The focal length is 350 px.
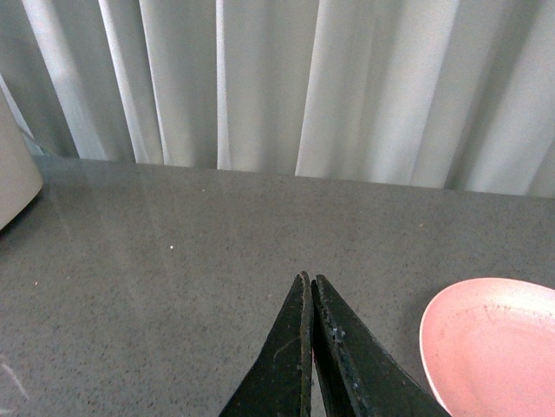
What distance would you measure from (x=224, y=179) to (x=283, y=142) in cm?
13.1

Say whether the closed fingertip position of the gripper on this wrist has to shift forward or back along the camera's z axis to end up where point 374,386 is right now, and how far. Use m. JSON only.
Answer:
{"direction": "back", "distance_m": 0.042}

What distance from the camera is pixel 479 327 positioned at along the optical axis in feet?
1.176

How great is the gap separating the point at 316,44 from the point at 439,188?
0.329m

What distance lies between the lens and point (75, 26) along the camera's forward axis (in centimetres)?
55.3

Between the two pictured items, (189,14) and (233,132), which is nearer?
(189,14)

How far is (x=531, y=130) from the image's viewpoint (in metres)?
0.524

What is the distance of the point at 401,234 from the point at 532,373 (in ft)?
0.731

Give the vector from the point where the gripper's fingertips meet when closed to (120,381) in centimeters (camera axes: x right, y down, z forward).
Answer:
(-15.2, 13.3, 21.3)

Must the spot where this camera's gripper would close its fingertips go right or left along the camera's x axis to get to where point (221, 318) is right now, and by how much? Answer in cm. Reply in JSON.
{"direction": "left", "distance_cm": 6.9}

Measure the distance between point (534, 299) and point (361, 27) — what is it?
1.353 ft

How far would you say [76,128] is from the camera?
66.8 cm

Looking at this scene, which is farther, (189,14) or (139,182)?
(139,182)

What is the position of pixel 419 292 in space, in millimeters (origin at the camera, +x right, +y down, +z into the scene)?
(168, 93, 406)

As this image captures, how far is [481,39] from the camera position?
47.1cm

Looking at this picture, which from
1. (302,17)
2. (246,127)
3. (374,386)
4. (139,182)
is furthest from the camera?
(139,182)

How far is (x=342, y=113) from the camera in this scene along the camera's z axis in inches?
22.48

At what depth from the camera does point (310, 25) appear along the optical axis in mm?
512

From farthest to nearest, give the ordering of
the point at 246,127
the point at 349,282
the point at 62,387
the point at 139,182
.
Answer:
the point at 139,182 → the point at 246,127 → the point at 349,282 → the point at 62,387

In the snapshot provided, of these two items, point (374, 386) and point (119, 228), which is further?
point (119, 228)

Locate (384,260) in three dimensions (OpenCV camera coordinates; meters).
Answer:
(0.142, 0.061, 0.455)

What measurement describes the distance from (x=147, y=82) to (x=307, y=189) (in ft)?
1.077

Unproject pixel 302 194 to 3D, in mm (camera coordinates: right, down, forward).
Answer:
(44, -34, 603)

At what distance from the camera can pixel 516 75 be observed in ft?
1.630

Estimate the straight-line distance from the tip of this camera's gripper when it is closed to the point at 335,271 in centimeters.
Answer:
34.6

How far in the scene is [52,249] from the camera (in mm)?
476

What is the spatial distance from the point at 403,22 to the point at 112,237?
1.697 ft
